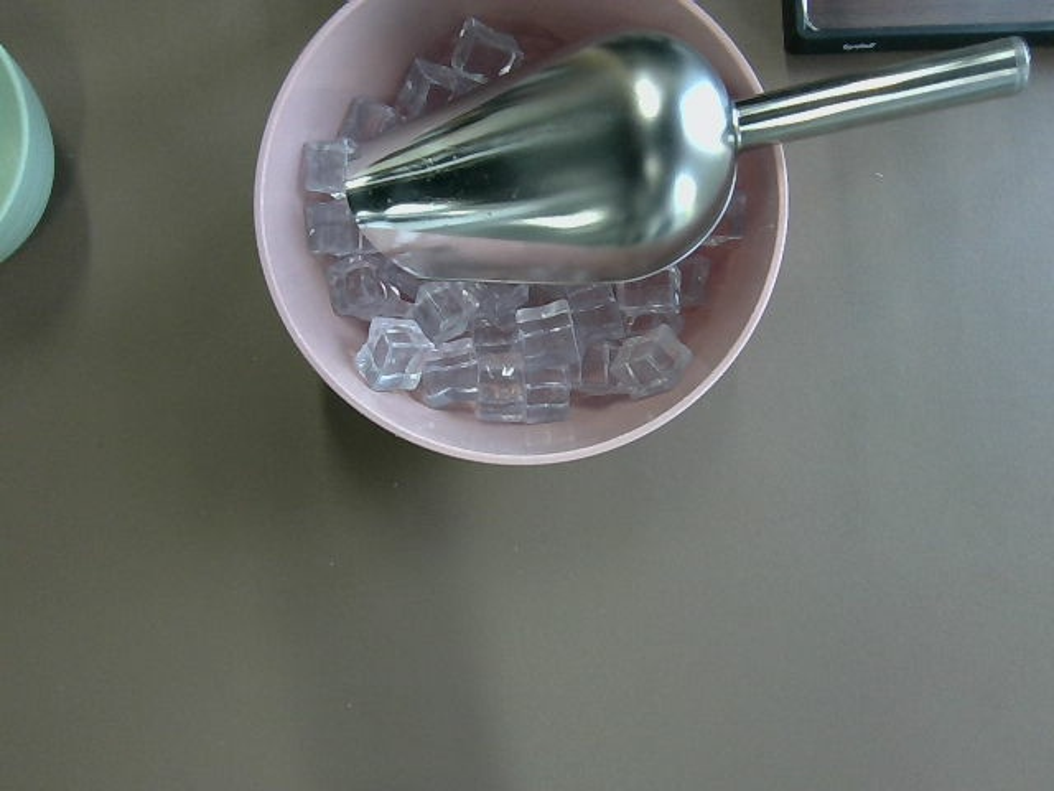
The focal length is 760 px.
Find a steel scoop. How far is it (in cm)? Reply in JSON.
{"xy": [583, 168], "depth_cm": 27.2}
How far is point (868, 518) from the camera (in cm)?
37.1
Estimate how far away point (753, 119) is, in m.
0.27
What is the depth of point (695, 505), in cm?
37.2
